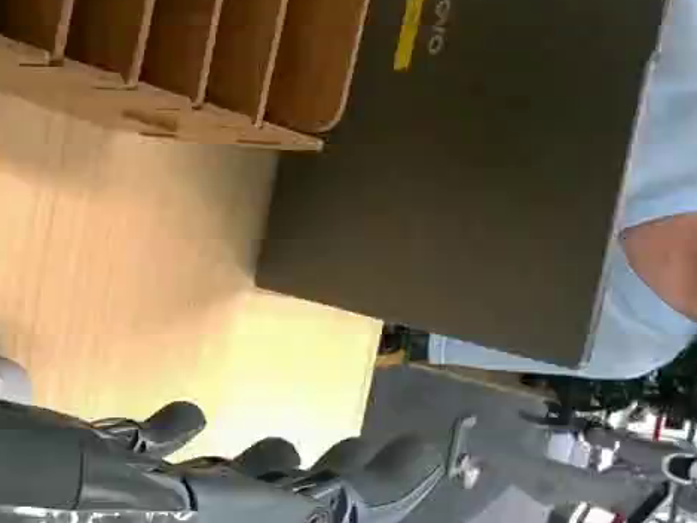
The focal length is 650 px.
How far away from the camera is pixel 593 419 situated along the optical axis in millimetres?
2186

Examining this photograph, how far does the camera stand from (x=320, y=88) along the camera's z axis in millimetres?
269

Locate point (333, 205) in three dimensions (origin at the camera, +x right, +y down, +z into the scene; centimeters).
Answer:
(-1.0, -3.5, 41.1)

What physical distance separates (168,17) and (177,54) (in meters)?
0.02

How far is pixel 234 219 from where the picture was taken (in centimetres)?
44.4

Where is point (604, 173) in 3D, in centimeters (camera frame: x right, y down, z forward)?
(10.6, -3.7, 28.3)

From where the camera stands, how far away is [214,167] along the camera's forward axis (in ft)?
1.37

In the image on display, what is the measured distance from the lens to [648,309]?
2.663 feet

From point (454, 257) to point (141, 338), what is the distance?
7.56 inches

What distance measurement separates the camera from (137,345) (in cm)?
38.0

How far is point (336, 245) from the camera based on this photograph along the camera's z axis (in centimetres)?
40.4

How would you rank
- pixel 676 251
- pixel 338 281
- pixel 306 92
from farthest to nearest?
pixel 676 251 → pixel 338 281 → pixel 306 92

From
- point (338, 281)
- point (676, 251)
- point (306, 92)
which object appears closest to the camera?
point (306, 92)

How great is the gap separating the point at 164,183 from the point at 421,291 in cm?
16.6

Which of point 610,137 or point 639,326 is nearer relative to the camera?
point 610,137

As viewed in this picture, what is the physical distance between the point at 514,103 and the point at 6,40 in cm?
22.5

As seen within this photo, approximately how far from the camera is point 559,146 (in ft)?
0.99

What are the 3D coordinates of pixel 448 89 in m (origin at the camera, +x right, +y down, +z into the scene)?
(0.052, -0.091, 0.355)

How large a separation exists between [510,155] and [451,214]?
0.04 meters

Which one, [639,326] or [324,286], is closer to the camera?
[324,286]

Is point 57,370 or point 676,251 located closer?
point 57,370

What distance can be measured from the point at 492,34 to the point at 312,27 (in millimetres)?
110

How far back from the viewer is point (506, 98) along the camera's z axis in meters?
0.33
